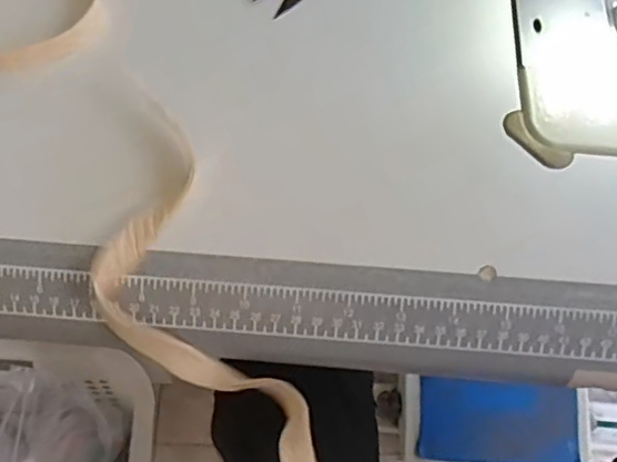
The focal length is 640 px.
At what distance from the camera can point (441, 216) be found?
1.213 ft

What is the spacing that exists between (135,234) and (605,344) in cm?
23.3

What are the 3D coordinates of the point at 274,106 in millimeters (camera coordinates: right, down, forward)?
(-20, -72, 378)

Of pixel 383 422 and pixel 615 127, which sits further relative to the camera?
pixel 383 422

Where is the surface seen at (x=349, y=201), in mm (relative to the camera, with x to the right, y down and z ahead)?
(23, -17, 375)

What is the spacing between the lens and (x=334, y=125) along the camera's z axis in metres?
0.379

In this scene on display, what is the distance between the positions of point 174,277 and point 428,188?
0.153 metres

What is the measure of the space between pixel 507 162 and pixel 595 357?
11.0cm

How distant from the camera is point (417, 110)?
371 millimetres

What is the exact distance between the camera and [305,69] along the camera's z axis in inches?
15.06

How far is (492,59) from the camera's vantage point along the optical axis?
380 millimetres

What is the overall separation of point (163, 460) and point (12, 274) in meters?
0.733

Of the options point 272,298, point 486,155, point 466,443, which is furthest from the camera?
point 466,443

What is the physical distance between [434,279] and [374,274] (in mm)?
30

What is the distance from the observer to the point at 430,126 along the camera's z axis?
369 millimetres

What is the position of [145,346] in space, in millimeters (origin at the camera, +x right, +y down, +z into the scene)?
(-80, 57, 312)

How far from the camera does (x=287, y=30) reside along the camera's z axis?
0.386 m

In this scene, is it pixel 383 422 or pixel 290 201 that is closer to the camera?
pixel 290 201

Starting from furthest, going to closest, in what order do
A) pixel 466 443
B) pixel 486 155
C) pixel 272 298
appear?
pixel 466 443, pixel 486 155, pixel 272 298

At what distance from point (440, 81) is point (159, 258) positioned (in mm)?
187

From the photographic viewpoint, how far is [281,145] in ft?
1.236

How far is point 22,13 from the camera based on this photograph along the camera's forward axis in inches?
14.24

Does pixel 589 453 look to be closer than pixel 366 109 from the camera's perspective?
No
